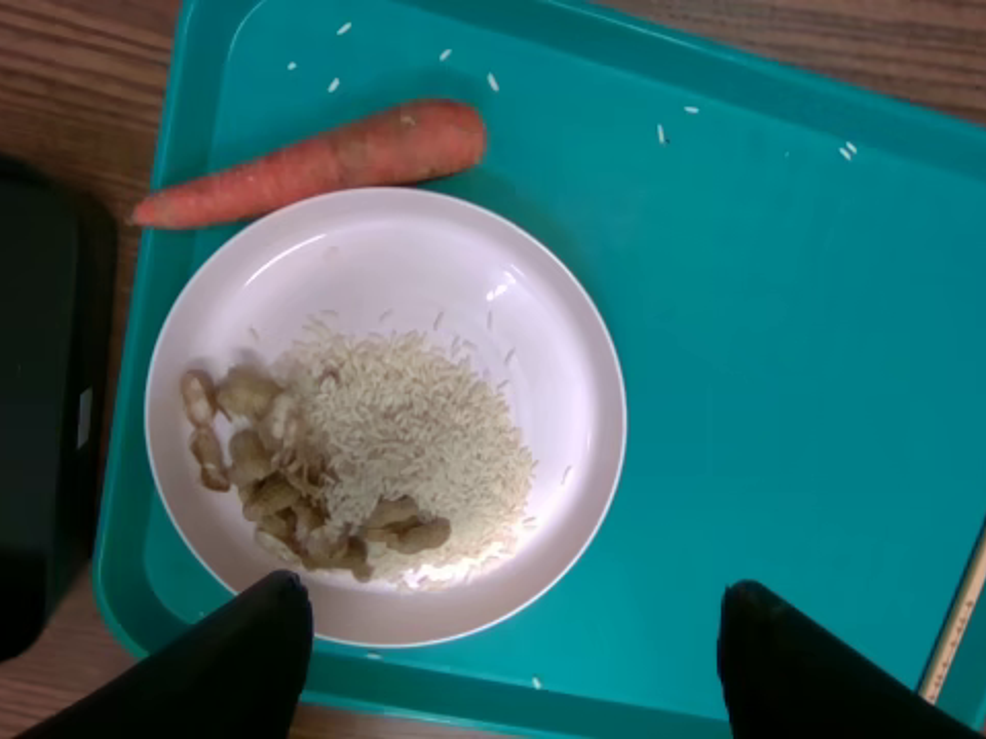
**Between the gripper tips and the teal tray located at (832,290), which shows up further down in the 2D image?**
In the 2D image, the gripper tips appear further down.

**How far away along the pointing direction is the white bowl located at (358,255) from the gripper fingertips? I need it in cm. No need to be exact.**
18 centimeters from the fingertips.

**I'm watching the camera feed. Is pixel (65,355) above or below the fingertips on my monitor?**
In the 2D image, pixel (65,355) is above the fingertips.

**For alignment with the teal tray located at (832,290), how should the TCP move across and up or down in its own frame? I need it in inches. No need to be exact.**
It's 5 inches right and 1 inch down in the gripper's frame.

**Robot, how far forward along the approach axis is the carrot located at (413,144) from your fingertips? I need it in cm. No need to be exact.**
Roughly 17 centimeters ahead of the tips.

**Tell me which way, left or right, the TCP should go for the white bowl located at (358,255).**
Hmm, left.

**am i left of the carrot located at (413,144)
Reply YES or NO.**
NO

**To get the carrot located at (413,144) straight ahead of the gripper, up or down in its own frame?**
For pointing at the carrot located at (413,144), the required vertical shift in the gripper's frame is up.

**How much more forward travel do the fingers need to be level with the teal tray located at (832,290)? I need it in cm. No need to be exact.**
20 centimeters.

